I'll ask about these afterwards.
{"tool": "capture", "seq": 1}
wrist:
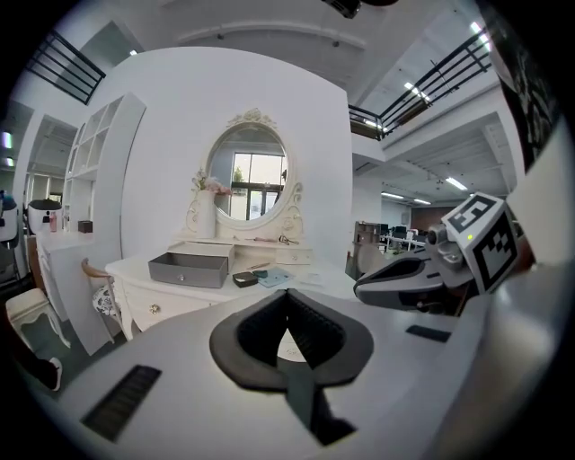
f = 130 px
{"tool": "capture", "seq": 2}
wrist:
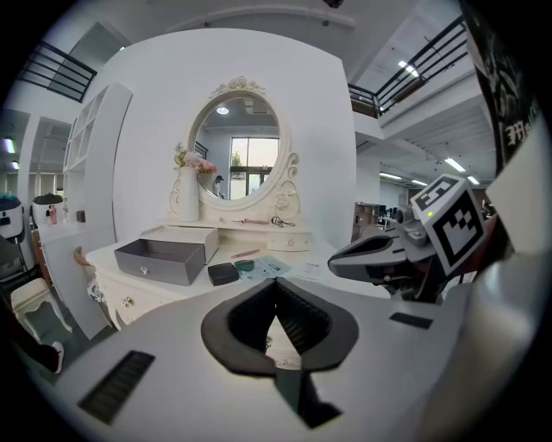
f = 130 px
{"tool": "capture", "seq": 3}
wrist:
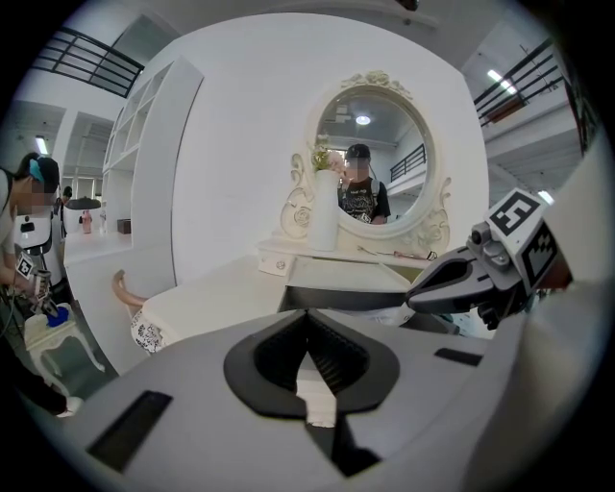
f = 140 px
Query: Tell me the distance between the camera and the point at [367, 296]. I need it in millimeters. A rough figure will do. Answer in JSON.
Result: {"value_mm": 254}
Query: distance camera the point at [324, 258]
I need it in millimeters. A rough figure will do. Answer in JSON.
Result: {"value_mm": 394}
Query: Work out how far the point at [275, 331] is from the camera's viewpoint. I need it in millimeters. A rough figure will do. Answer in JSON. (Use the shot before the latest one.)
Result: {"value_mm": 218}
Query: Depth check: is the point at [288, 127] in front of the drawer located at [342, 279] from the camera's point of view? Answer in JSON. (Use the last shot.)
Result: {"value": false}
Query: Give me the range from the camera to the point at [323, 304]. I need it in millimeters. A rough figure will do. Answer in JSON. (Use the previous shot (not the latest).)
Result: {"value_mm": 68}
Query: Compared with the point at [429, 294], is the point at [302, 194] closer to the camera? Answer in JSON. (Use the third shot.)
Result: {"value": false}
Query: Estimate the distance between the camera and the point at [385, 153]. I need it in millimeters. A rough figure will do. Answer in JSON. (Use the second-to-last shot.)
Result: {"value_mm": 2705}
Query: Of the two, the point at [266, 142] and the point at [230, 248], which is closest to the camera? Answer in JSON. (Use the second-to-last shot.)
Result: {"value": "point at [230, 248]"}
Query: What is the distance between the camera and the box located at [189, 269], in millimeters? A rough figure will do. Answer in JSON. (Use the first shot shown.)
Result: {"value_mm": 320}
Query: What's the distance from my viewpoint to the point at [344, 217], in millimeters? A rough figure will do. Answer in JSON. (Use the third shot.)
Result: {"value_mm": 479}
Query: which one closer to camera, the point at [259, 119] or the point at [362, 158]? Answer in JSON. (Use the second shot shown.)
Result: {"value": "point at [259, 119]"}
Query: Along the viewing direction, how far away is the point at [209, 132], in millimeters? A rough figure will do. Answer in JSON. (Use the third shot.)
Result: {"value_mm": 538}
